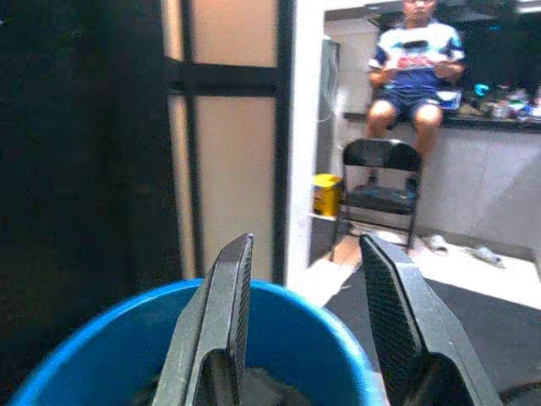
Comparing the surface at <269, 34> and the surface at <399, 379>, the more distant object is the surface at <269, 34>.
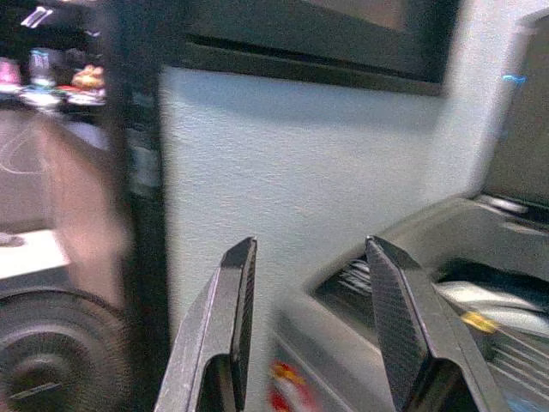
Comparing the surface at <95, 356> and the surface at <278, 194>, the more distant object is the surface at <95, 356>.
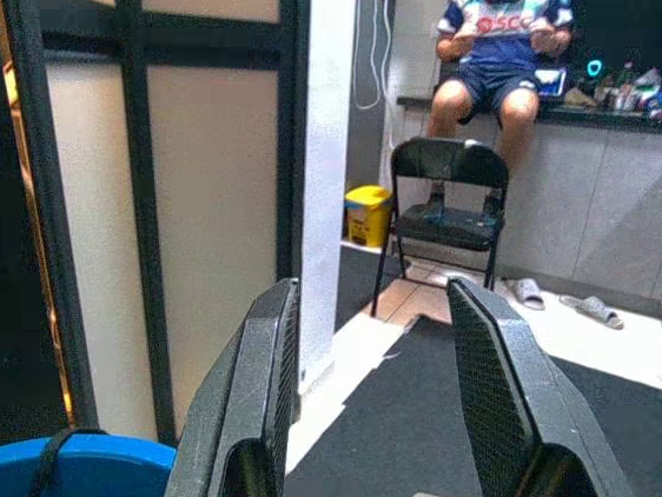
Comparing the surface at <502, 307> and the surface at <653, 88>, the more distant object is the surface at <653, 88>.
